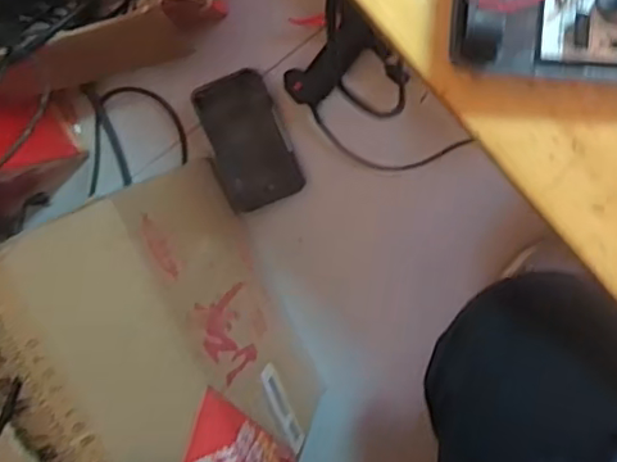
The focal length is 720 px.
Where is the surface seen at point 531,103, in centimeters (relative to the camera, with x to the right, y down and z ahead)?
(8.8, -5.0, 27.0)

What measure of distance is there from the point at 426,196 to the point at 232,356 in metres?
0.32

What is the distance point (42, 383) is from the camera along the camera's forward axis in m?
0.60

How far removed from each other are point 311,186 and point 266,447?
316 millimetres

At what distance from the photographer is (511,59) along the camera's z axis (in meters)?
0.27

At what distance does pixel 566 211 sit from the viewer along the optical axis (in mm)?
276

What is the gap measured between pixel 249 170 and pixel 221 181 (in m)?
0.04

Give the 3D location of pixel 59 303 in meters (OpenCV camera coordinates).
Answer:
(-0.186, 0.054, 0.599)

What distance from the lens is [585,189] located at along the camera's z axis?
10.72 inches

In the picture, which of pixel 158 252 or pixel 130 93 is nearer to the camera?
pixel 158 252

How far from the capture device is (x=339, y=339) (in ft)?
2.93

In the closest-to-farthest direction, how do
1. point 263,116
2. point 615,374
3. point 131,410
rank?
point 615,374, point 131,410, point 263,116

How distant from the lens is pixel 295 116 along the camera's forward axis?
83.6cm

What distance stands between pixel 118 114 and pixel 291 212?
233 millimetres

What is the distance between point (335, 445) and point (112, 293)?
1.299 ft

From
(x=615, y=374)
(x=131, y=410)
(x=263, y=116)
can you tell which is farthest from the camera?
(x=263, y=116)

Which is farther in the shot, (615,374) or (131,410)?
(131,410)

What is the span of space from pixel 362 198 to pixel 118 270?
34.6 cm

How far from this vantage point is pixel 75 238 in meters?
0.60

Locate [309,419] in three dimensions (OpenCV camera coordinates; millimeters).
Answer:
(7, 222, 886)

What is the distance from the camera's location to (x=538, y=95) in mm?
269

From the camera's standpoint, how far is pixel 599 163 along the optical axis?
0.882 ft
